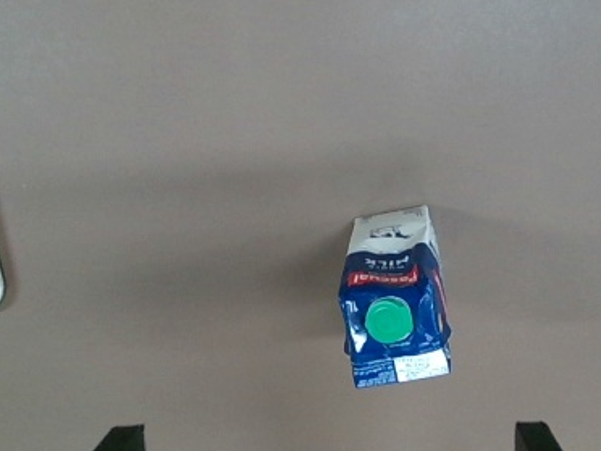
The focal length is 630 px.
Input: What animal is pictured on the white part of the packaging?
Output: It looks like a cow.
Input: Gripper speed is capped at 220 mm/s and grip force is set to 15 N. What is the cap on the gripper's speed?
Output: 220 mm/s
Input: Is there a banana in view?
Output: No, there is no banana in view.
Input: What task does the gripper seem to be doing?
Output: It seems to be getting ready to pick up the milk carton.
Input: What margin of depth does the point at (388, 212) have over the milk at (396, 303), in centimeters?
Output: 18.6 cm.
